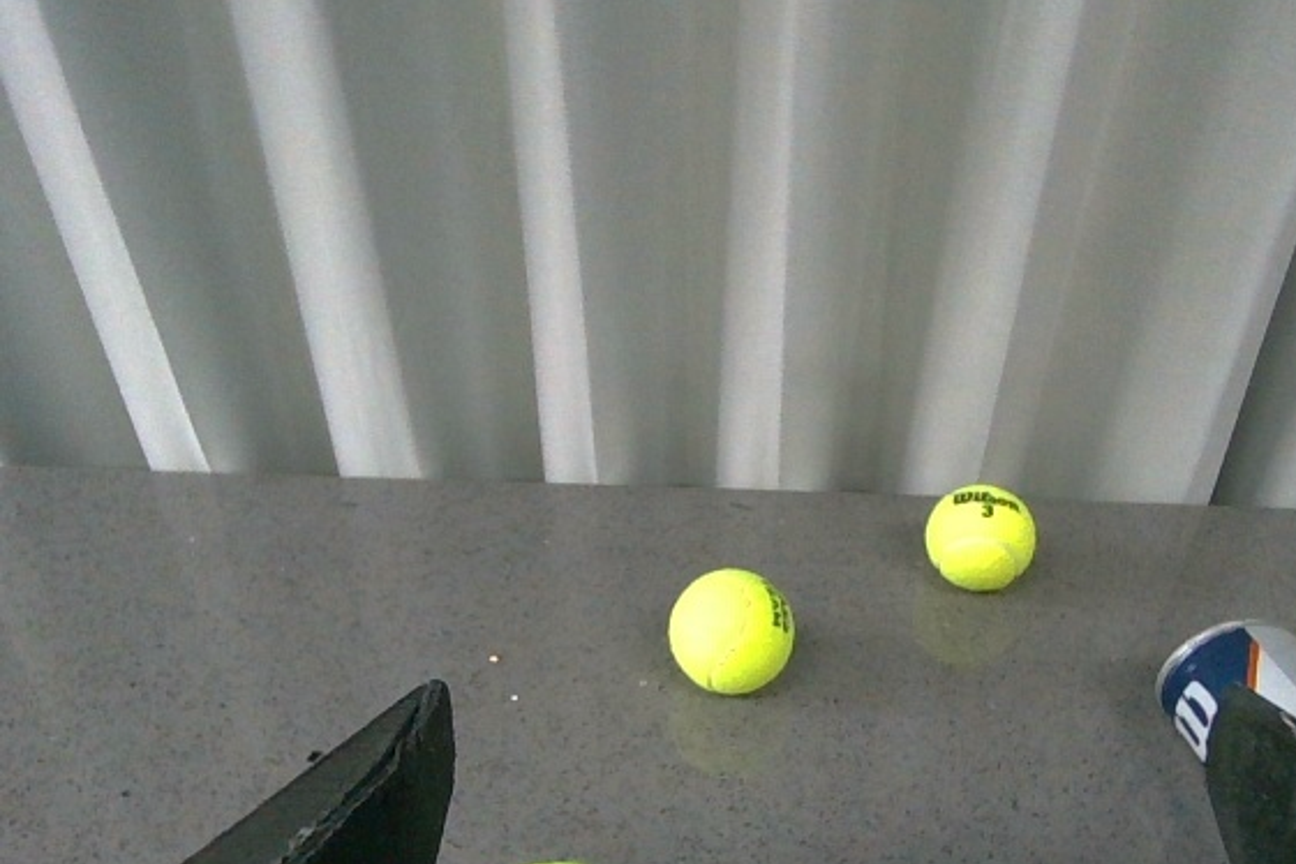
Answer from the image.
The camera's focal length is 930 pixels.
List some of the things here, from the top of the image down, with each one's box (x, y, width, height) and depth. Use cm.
1. yellow tennis ball: [926, 483, 111, 108]; 57.2 cm
2. yellow tennis ball: [668, 568, 127, 127]; 47.6 cm

